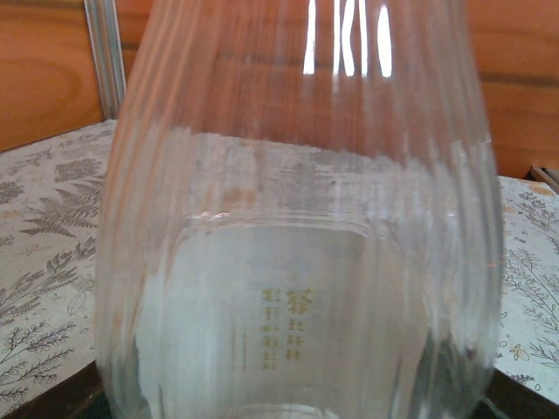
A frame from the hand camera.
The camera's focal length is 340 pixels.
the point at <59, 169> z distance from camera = 407 millimetres.
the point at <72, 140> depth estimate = 499 millimetres.
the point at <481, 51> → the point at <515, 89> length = 73 millimetres.
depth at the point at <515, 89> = 476 millimetres.
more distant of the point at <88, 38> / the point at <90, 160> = The point at <88, 38>.
